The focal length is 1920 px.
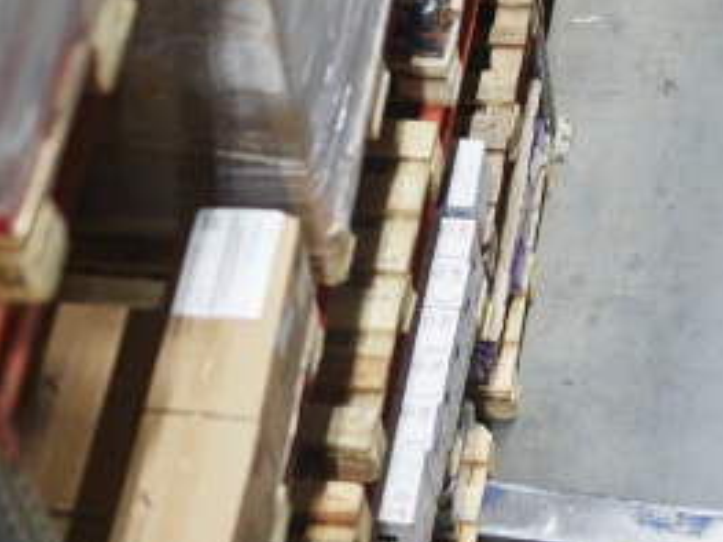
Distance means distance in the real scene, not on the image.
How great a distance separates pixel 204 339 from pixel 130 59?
612 mm

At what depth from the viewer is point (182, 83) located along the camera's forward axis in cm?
411

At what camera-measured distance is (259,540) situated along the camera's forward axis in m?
4.10

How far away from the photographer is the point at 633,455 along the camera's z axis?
709 cm

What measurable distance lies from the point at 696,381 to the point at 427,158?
198cm

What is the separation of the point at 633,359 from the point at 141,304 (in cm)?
347

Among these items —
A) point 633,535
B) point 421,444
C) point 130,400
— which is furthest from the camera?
point 633,535

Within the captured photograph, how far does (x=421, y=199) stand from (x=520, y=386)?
1.87 metres

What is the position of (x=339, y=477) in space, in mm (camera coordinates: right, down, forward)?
(-60, 563, 5219)

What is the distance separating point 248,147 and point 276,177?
4.4 inches

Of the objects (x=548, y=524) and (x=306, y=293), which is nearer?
(x=306, y=293)

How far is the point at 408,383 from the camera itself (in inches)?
234

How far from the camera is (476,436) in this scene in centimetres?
680

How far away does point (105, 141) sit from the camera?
436 cm

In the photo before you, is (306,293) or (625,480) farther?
(625,480)

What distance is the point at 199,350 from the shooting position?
13.3 feet

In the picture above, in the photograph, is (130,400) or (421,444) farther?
(421,444)

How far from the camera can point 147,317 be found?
4117 millimetres

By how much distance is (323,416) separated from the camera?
5204 mm

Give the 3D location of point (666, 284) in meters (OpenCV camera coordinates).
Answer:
(1.19, 0.05, 7.49)

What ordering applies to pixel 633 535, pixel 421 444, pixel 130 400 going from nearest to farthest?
1. pixel 130 400
2. pixel 421 444
3. pixel 633 535

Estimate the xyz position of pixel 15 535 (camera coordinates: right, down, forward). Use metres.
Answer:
(-0.55, 0.42, 3.04)

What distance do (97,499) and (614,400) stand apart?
12.0ft
